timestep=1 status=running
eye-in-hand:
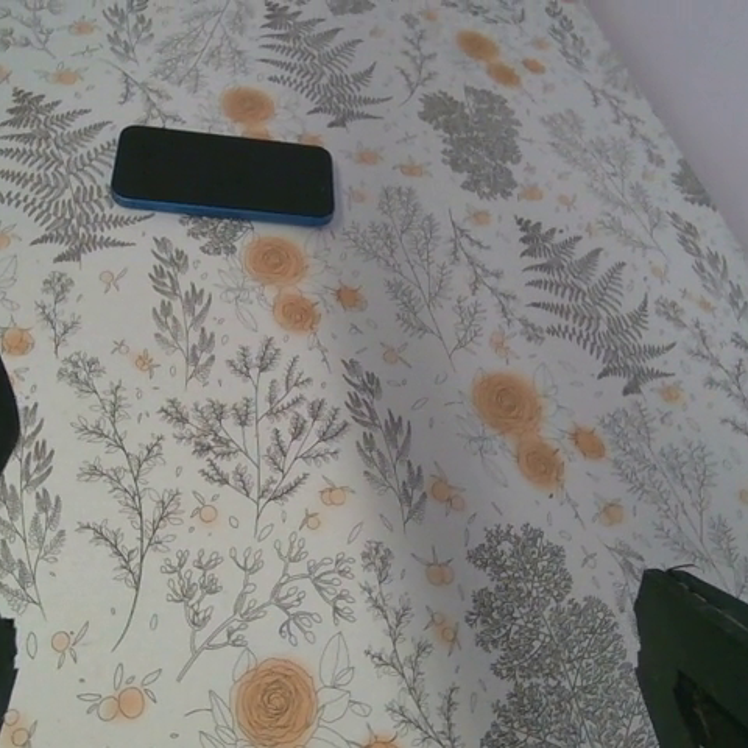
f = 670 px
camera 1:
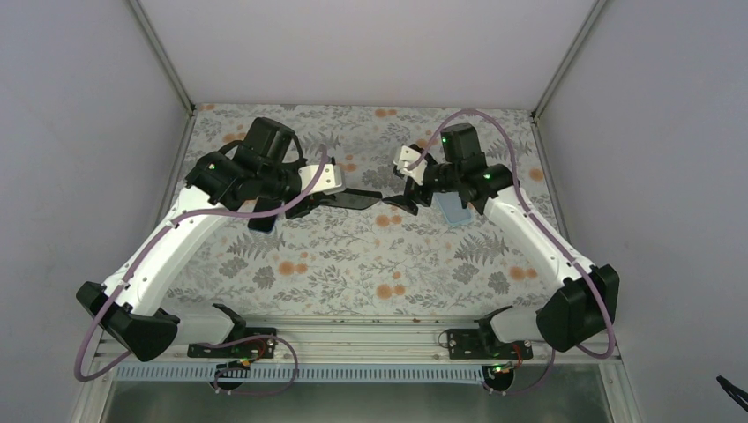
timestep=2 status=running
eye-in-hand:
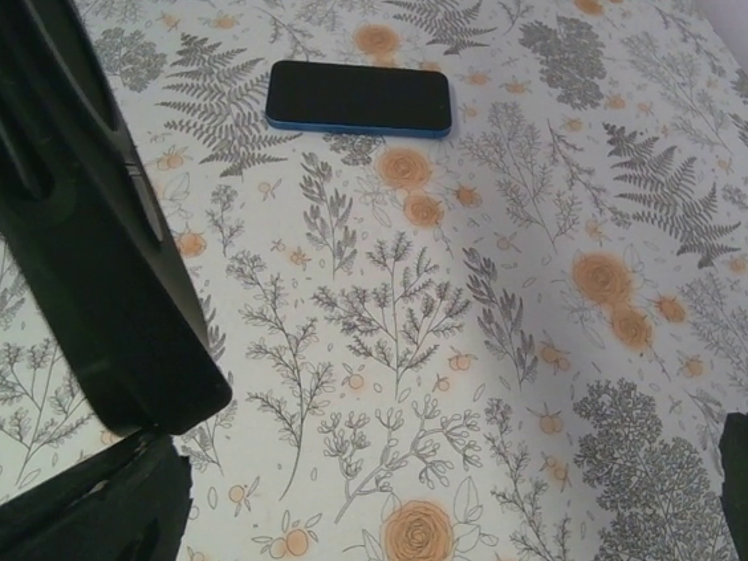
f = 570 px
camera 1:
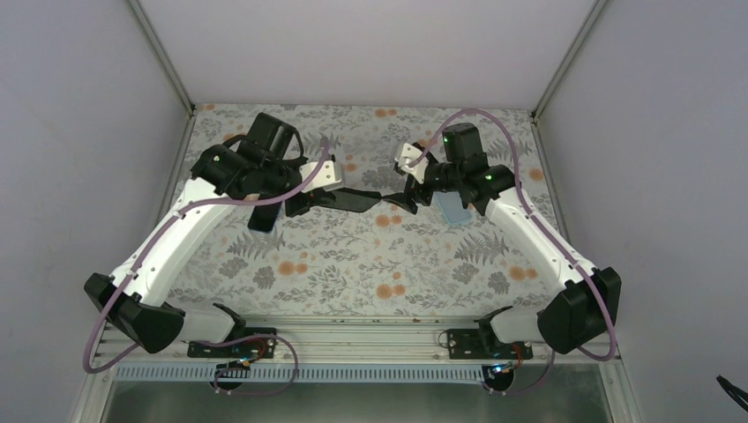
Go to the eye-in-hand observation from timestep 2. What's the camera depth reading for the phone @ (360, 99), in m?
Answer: 0.463
